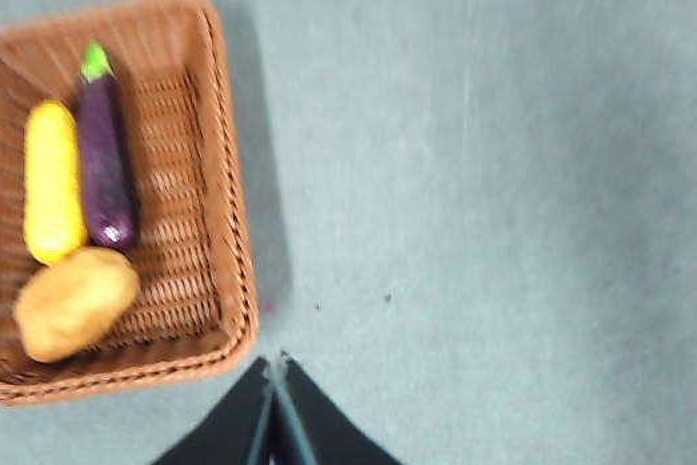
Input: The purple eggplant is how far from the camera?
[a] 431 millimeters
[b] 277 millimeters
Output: a
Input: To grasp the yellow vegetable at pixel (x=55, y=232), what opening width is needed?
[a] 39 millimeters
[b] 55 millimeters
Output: a
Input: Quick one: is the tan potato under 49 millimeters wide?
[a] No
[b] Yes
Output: a
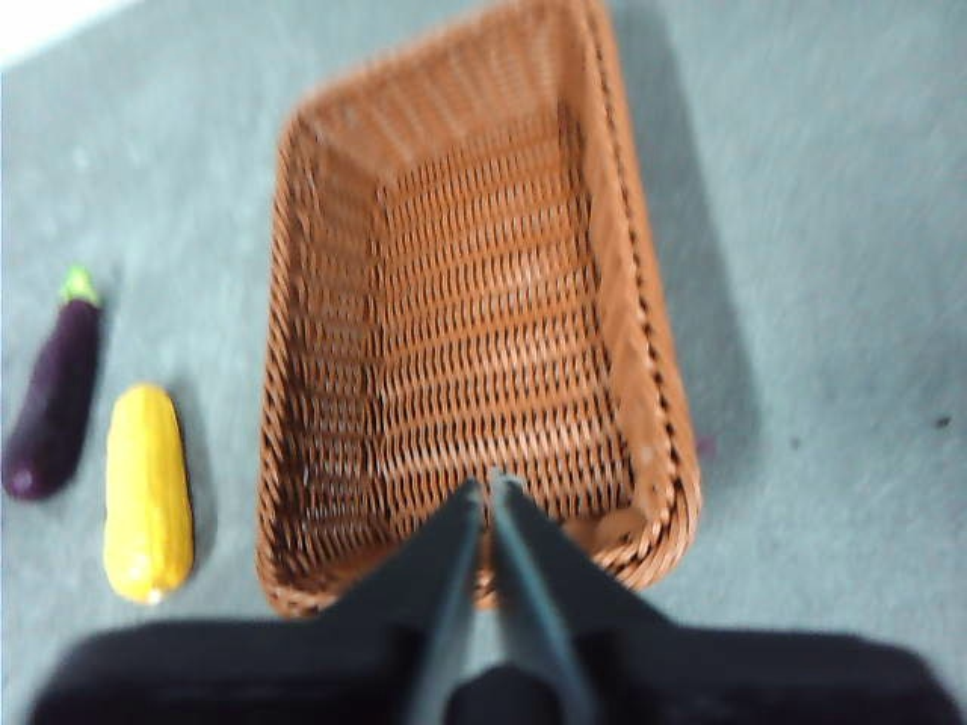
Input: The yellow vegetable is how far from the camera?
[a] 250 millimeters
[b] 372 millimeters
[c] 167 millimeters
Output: b
